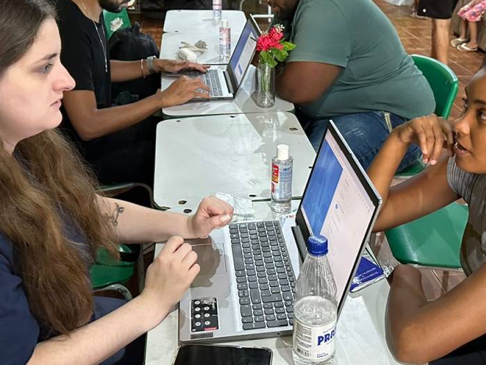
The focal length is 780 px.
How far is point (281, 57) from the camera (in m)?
2.203
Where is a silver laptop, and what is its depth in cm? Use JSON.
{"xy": [279, 253], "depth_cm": 150.1}
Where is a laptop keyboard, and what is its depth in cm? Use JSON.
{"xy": [262, 275], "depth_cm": 143.9}
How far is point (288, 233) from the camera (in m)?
1.574
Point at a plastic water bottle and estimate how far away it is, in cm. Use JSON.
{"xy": [315, 307], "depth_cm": 129.8}
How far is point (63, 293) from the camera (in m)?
1.243
